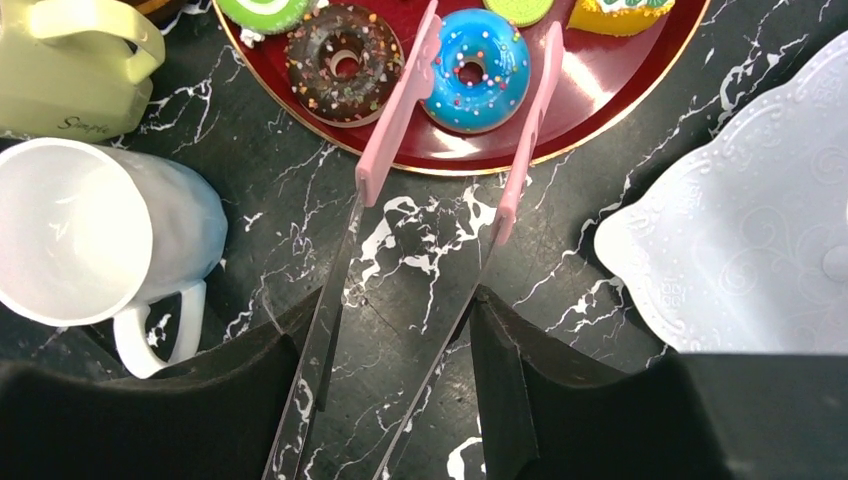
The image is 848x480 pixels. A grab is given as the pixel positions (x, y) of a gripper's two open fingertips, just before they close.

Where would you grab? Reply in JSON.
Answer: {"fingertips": [[423, 382], [474, 303]]}

